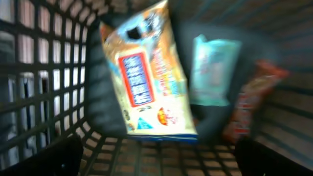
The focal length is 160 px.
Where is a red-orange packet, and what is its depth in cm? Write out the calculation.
Position in the image: (252, 106)
Edge pixels: (228, 140), (274, 66)
Apparent size = √((274 - 228)² + (140 - 66)²) = 87 px
Physical size ≈ 16.9 cm
Distance = focal length · physical size / apparent size = 160 · 16.9 / 87 = 31.1 cm
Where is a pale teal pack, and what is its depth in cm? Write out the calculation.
Position in the image: (212, 73)
Edge pixels: (206, 105), (218, 40)
Apparent size = √((218 - 206)² + (105 - 40)²) = 66 px
Physical size ≈ 12.1 cm
Distance = focal length · physical size / apparent size = 160 · 12.1 / 66 = 29.3 cm
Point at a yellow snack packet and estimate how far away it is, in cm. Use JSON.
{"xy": [146, 78], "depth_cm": 24.7}
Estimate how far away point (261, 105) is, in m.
0.318
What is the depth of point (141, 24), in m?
0.230
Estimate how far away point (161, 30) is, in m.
0.231
